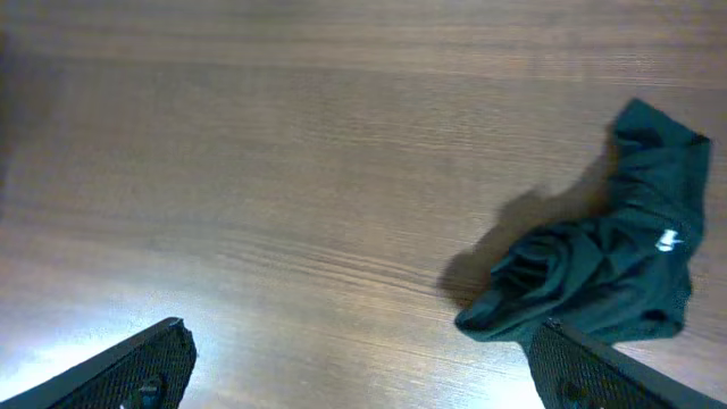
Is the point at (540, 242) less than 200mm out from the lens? no
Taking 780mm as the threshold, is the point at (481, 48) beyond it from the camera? no
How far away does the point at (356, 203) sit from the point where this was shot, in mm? 466mm
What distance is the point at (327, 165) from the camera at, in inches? 18.8in
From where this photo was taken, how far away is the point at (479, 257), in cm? 43.3cm
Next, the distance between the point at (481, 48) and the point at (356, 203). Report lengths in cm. 25.0cm
